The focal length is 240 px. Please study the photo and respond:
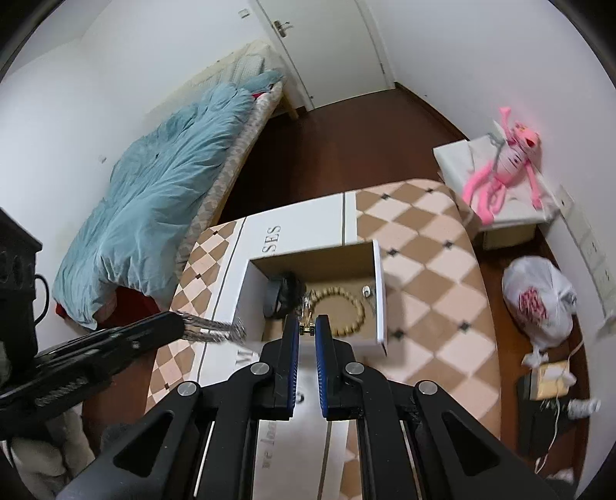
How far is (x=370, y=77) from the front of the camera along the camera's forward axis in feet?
5.557

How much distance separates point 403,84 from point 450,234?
2.122m

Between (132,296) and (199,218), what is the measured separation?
1.019 ft

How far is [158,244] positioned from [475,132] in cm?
134.4

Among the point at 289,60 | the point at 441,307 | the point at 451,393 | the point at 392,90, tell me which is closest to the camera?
the point at 451,393

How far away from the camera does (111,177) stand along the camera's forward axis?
1463mm

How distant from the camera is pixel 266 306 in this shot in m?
0.297

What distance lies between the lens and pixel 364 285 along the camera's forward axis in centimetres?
31.3

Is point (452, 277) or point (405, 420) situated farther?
point (452, 277)

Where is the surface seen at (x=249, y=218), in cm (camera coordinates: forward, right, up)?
(51.2, -12.6, 9.5)

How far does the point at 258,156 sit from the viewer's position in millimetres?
1797

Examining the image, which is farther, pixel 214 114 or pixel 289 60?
pixel 289 60

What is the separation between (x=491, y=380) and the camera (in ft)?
0.582

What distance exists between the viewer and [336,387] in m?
0.073

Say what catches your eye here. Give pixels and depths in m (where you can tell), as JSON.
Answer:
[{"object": "plastic bag", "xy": [539, 300]}, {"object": "pink plush toy", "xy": [508, 162]}, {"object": "teal duvet", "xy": [162, 200], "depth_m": 0.531}, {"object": "chain", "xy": [214, 332]}, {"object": "wooden bead bracelet", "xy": [349, 308]}]

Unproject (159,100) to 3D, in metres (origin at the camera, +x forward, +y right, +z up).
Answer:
(1.758, -1.587, 1.740)

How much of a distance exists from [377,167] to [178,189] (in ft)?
3.261

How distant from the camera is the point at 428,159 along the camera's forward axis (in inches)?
41.77
